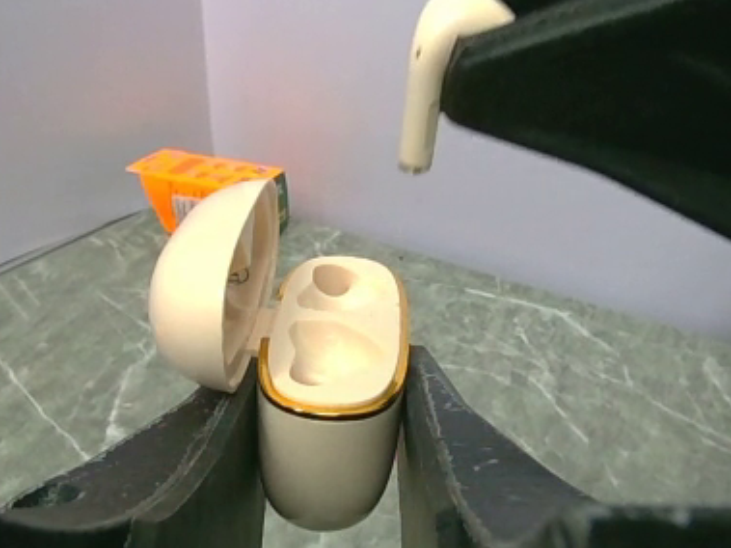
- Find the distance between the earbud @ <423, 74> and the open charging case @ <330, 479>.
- ~6.6 cm
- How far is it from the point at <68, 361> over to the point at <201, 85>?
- ~42.8 cm
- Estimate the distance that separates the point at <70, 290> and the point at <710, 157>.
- ~69.1 cm
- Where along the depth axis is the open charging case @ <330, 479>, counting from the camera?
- ~11.0 cm
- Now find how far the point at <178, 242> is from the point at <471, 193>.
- ~69.5 cm
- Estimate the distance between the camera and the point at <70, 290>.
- ~72.4 cm
